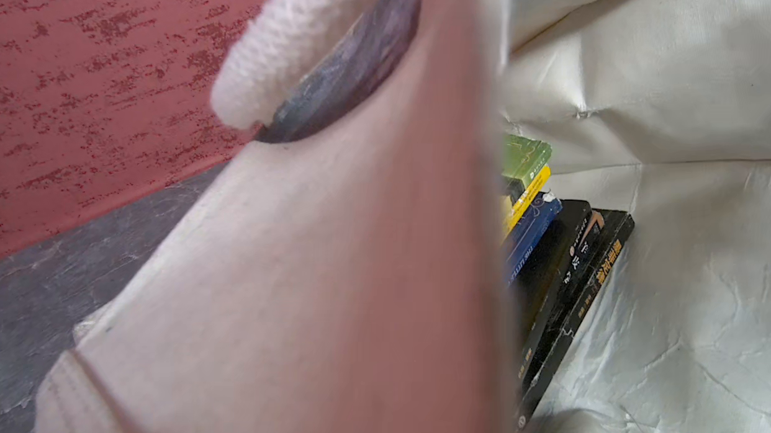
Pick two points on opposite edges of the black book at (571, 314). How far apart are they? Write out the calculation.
True span ≈ 16.0 cm
Opposite edges: (518, 428), (620, 210)
Span in pixels = √((620 - 518)² + (428 - 210)²) = 241 px
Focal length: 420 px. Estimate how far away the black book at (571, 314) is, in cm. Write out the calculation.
Distance = focal length · true span / span in pixels = 420 · 16.0 / 241 = 27.9 cm
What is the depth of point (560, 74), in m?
0.313
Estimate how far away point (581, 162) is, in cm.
34.8
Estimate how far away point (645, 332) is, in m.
0.283
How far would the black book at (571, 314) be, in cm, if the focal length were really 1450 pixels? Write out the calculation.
Distance = focal length · true span / span in pixels = 1450 · 16.0 / 241 = 96.3 cm
